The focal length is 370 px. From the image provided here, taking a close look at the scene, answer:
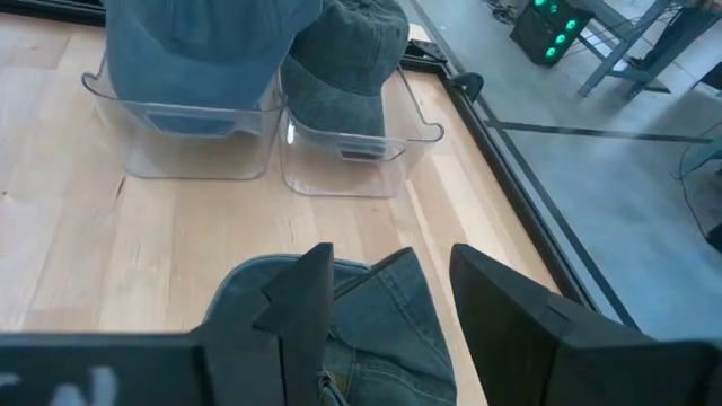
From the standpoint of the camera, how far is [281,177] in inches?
16.60

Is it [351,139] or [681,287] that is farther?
[681,287]

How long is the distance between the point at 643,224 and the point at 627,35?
1621 mm

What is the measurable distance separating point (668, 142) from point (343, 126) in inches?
145.08

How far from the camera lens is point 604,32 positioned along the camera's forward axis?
3.208 m

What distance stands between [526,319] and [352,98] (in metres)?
0.399

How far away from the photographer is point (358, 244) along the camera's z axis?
39.6 cm

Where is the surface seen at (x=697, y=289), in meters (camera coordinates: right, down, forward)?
(1.809, 0.454, 1.942)

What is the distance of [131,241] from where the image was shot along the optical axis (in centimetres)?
32.4

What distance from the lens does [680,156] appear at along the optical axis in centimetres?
291.6

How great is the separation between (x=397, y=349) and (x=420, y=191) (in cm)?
21.9

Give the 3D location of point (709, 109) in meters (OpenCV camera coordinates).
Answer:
(3.373, -0.911, 3.508)

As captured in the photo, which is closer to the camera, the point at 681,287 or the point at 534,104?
the point at 681,287

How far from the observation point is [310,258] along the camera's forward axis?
3.65 inches

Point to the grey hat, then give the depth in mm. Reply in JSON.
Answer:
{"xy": [344, 72], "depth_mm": 433}

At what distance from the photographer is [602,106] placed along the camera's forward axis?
309.0 cm

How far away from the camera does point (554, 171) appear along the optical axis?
2.251 meters

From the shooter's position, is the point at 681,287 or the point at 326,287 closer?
the point at 326,287
